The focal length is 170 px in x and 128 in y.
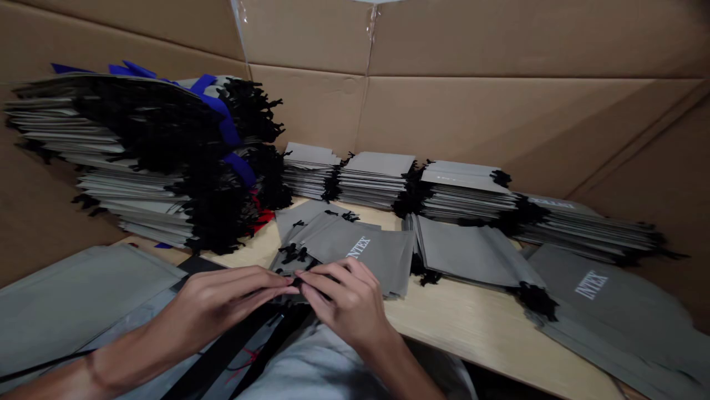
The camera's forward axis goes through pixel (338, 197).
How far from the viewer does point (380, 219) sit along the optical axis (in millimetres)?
487

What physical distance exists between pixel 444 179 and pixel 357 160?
259 millimetres

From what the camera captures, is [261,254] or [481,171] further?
[481,171]

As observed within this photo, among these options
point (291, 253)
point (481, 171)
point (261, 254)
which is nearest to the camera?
point (291, 253)

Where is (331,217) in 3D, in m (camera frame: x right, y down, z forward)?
(-0.019, 0.067, 0.447)

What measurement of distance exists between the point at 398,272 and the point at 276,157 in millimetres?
414

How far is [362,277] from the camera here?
0.234m

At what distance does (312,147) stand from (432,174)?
44.5cm

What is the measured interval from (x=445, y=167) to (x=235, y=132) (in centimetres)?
54.9

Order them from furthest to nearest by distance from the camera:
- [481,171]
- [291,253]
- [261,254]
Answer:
[481,171] > [261,254] > [291,253]

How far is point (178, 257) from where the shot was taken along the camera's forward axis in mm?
330

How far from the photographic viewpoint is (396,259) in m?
0.319

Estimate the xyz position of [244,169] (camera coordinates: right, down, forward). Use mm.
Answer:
(-186, -75, 343)

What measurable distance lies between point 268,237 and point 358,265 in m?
0.239

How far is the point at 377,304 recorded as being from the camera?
0.221 m

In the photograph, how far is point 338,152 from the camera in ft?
2.340

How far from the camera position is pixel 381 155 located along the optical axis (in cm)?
58.3

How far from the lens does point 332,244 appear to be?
342 mm

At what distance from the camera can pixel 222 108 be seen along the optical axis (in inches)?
10.26

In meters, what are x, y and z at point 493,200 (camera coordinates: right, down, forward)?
(0.352, 0.006, 0.396)

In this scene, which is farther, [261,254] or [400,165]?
[400,165]

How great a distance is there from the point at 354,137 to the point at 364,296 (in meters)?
0.653
